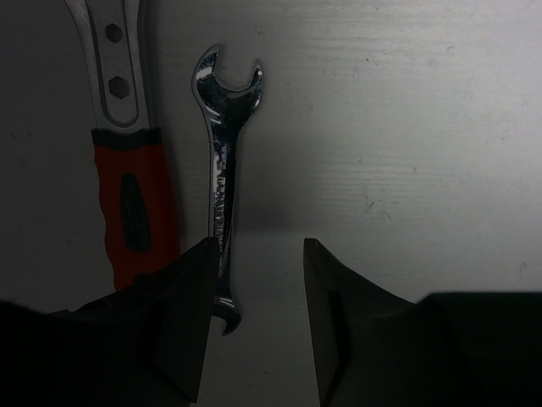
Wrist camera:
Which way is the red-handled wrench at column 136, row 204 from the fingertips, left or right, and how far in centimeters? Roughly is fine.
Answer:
left 6 centimeters
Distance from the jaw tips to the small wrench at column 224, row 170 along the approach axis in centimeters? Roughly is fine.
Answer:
about 3 centimeters
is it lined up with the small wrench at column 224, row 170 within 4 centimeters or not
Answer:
yes
